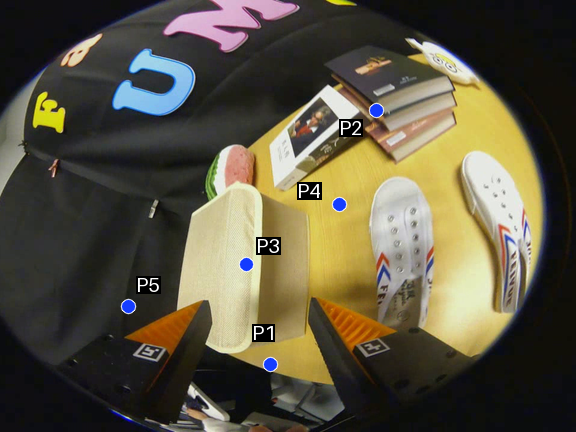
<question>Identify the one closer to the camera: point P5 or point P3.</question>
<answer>Point P3 is closer.</answer>
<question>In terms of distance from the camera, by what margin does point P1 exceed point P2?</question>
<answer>About 8.2 cm further away.</answer>
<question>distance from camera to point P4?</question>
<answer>36.5 cm or so.</answer>
